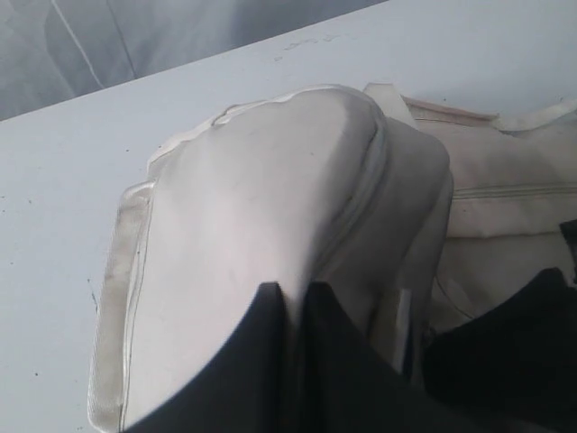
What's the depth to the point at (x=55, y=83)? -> About 22.6 inches.
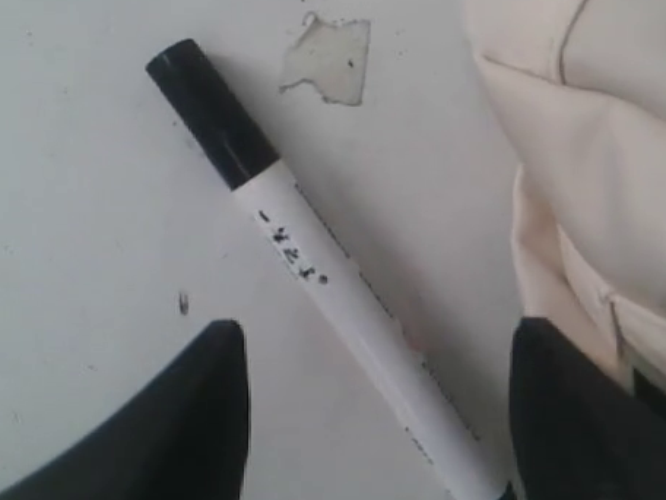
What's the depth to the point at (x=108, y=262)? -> About 6.6 inches.
